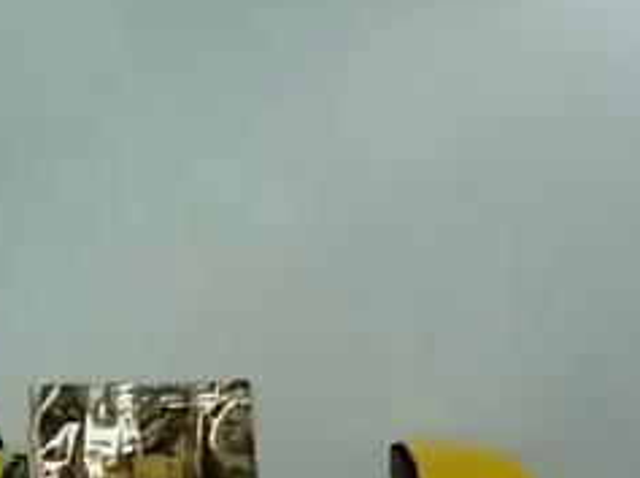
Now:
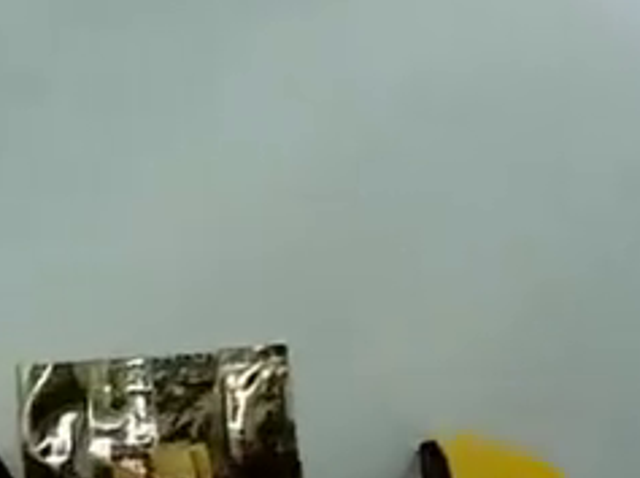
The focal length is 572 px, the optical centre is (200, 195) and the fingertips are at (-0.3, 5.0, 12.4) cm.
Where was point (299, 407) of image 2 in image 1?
[261, 430]
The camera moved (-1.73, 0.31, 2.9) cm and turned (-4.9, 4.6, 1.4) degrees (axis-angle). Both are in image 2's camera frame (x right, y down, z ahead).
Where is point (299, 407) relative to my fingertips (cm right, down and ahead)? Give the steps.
In image 1: (261, 430)
Lens distortion: large, but it mostly cancels out here
Without the rotation = (261, 430) rotated by (4.9, -4.6, -1.4) degrees = (219, 373)
Shift in x = 219 - 299 = -80 px
Pixels from centre = 219 - 200 = 19 px
Depth = (focal length * move right - pixels from centre * move ahead) / shift = (572 * (-1.73) - 19 * 2.9) / (-80) = (-989.56 - 55.1) / (-80) = -1044.66 / (-80) = 13.1 cm
Right of the camera ≈ 2.4 cm
Down from the camera ≈ 5.2 cm
From the fingertips = (right, down, depth) - fingertips = (2.4, 5.2, 13.1) - (-0.3, 5.0, 12.4) = (2.7, 0.2, 0.7) cm
Is that point where the fingertips would close? maybe
